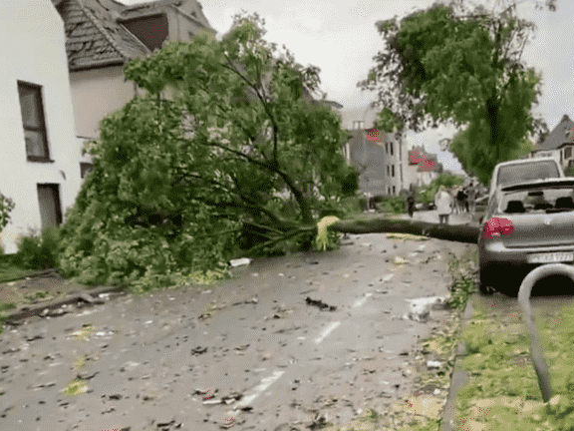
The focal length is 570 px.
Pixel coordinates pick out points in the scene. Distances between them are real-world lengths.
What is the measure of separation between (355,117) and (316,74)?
64.1 meters

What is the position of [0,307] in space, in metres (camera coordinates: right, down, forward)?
(-4.11, 1.32, 8.24)

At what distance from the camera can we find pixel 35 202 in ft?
55.0

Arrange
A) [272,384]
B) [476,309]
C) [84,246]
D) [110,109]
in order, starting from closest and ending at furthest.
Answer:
[272,384]
[476,309]
[84,246]
[110,109]

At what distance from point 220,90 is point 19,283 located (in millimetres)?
6641

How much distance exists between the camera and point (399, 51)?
92.4 feet

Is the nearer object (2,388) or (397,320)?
(2,388)

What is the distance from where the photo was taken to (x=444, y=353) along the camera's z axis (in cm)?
612

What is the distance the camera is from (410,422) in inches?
171

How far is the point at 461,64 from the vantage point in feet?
71.9

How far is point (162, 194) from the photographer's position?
12.1m

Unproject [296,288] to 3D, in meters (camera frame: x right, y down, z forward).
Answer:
(0.19, 1.44, 11.13)

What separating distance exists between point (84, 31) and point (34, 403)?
22.7 meters

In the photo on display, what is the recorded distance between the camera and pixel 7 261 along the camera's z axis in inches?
582

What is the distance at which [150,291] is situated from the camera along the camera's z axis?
39.3 ft

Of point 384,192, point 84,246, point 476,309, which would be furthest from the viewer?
point 384,192

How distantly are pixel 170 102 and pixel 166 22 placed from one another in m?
15.3

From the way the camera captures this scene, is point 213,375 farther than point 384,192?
No

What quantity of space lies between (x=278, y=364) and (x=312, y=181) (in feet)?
30.1

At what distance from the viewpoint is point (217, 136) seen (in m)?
14.3

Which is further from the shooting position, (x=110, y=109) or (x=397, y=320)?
(x=110, y=109)

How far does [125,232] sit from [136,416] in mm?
7711

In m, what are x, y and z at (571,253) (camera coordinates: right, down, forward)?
(4.11, 0.55, 8.11)
